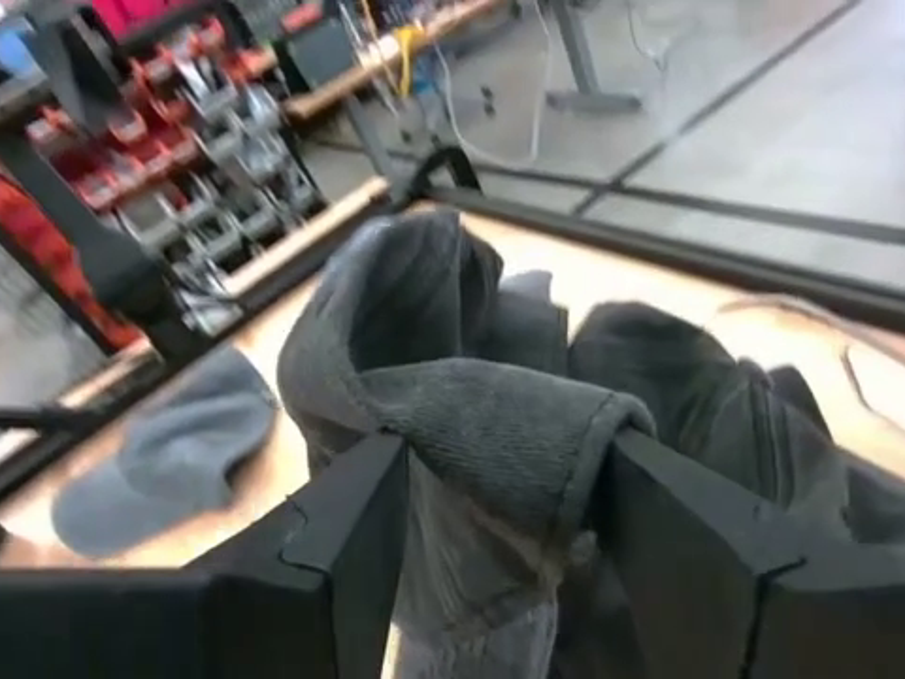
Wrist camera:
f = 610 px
the dark hat at (485, 444) relative to gripper - 0.3 cm left, 0.6 cm up, 1.0 cm back
